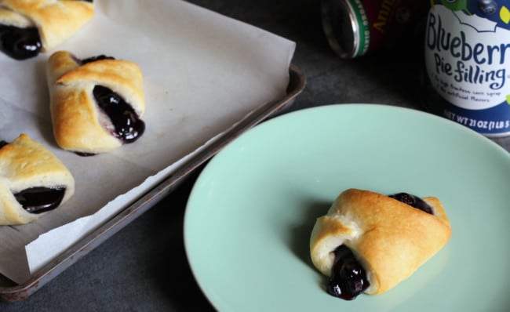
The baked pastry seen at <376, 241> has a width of 0.062 meters.
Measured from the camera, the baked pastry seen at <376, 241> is 0.547 meters away.
